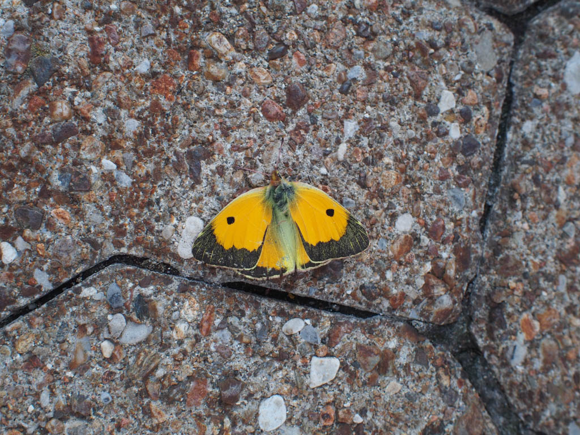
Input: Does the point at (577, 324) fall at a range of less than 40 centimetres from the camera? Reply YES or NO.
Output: YES
